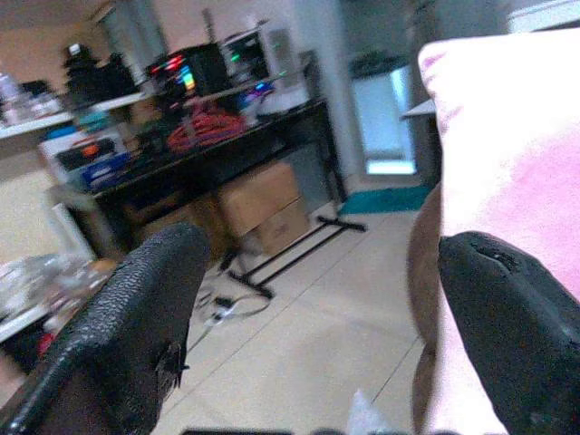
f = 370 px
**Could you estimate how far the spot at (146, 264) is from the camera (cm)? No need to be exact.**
7 centimeters.

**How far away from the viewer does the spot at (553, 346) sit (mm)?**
64 millimeters.

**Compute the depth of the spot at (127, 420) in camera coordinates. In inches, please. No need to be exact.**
3 inches.

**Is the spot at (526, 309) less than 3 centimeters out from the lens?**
No.

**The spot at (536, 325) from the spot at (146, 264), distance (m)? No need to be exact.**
0.07 meters.

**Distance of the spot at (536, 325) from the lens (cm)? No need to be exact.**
7 centimeters.

